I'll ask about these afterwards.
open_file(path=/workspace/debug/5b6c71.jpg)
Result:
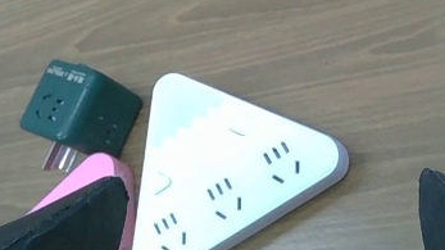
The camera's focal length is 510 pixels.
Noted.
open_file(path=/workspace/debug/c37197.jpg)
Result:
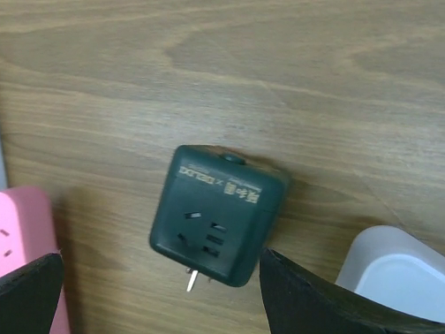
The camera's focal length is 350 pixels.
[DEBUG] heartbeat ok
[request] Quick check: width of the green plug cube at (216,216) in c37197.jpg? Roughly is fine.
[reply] It's about 6 centimetres across.
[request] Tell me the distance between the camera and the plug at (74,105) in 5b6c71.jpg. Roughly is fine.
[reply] 35 centimetres.
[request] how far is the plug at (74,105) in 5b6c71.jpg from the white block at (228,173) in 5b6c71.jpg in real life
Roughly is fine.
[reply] I'd say 13 centimetres.
